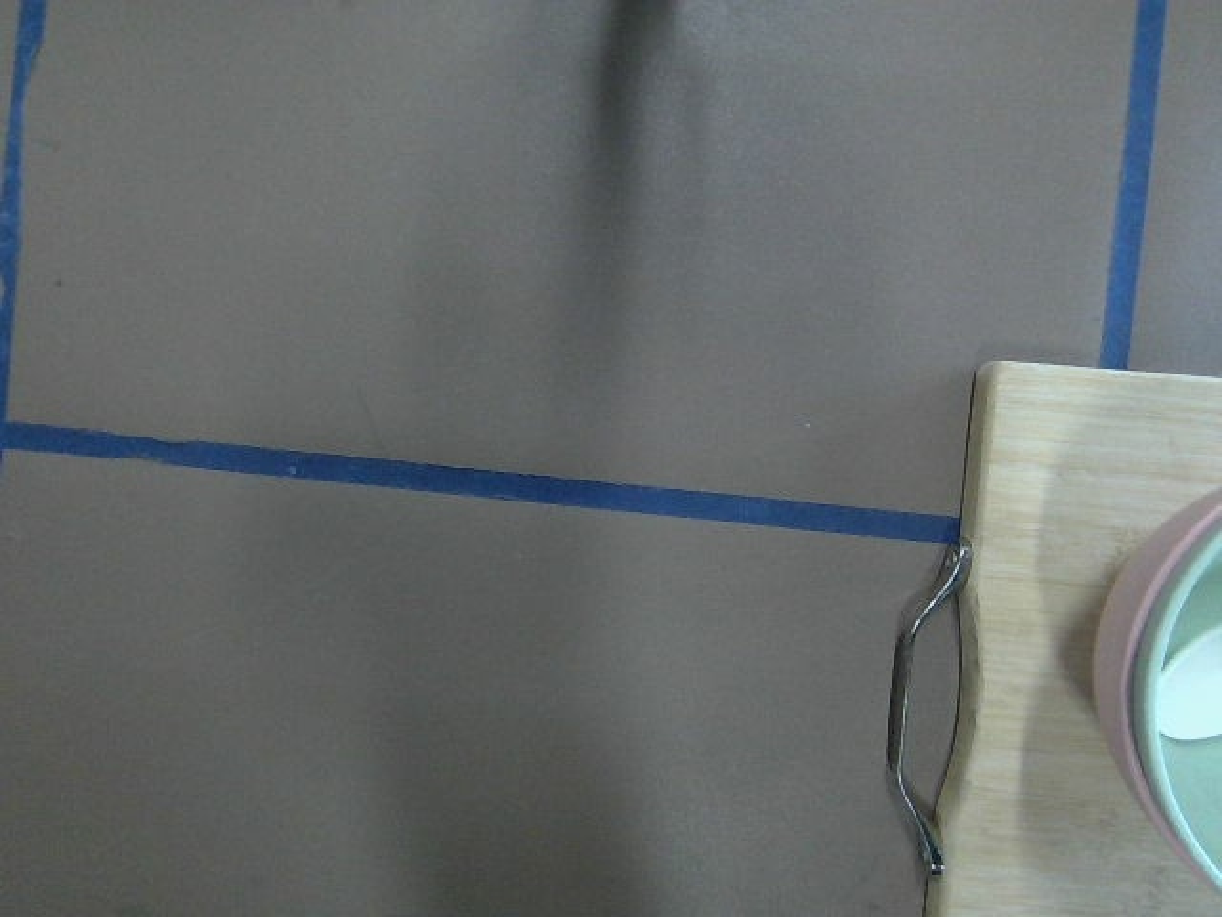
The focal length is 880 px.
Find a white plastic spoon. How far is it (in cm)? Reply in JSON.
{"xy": [1190, 682], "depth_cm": 27.1}
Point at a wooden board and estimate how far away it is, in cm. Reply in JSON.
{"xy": [1083, 457], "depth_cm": 29.8}
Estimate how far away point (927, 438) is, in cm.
31.5
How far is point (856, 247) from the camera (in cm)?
31.5
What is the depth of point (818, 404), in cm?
31.6
